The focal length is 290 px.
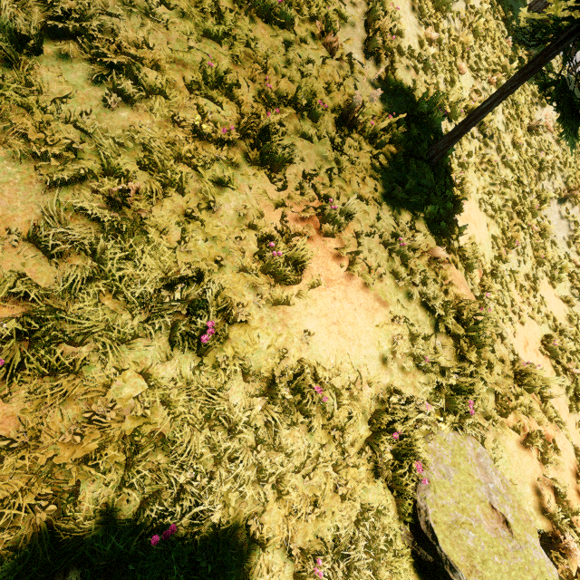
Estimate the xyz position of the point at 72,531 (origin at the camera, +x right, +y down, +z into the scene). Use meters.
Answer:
(-1.45, 1.61, 1.93)

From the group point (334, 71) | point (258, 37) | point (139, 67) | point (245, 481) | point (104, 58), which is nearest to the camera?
point (245, 481)

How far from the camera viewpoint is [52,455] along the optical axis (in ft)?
6.33

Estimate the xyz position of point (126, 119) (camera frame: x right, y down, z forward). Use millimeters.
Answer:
(-1531, -1599, 2715)

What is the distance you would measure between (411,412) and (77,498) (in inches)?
122

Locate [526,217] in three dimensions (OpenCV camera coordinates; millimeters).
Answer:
(7508, -2283, 9188)

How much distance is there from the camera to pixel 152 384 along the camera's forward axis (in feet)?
7.51

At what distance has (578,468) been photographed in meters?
4.30

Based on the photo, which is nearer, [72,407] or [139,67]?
[72,407]

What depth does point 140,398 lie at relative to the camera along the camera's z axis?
2209 mm

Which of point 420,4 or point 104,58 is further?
point 420,4

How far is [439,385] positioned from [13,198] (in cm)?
487

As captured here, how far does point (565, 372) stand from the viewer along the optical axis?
8586 mm

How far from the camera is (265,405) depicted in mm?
2666

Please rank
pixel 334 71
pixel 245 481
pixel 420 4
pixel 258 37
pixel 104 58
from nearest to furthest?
pixel 245 481 < pixel 104 58 < pixel 258 37 < pixel 334 71 < pixel 420 4

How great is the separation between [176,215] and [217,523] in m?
2.60

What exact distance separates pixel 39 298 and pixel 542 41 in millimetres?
6365

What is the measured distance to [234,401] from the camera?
258 cm

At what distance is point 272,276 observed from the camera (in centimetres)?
301

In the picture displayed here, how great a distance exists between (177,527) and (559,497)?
4849 mm

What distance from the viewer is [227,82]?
3.28 metres

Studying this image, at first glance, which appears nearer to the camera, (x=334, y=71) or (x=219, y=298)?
(x=219, y=298)

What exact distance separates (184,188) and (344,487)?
328cm
